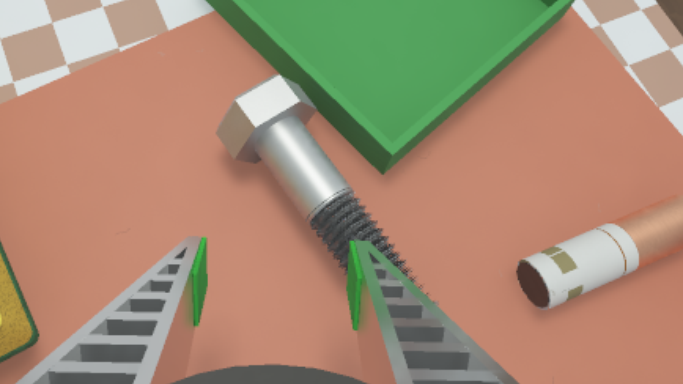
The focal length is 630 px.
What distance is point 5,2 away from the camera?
9.68 inches

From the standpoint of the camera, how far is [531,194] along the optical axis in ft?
0.80

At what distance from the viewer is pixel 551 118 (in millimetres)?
256

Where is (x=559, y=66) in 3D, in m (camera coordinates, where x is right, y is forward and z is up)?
(0.089, 0.265, 0.052)

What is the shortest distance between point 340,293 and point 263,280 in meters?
0.03

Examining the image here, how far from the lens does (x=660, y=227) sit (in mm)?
225

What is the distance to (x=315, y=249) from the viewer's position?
0.740 feet

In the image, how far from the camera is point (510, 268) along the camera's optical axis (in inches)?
9.15

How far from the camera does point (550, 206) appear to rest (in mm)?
243

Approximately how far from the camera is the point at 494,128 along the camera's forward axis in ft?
0.83

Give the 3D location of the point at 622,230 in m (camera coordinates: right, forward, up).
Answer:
(0.095, 0.224, -0.013)
